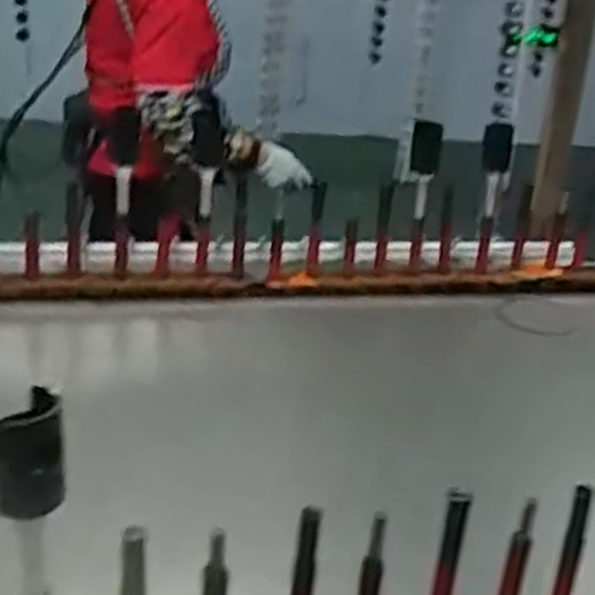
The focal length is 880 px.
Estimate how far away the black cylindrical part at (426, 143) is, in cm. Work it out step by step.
Endpoints: (428, 120), (423, 175)
Actual size ≈ 7.7 cm
Size in the image = √((428 - 423)² + (175 - 120)²) = 55 px
Distance from the camera = focal length · actual size / size in the image = 880 · 7.7 / 55 = 123.2 cm
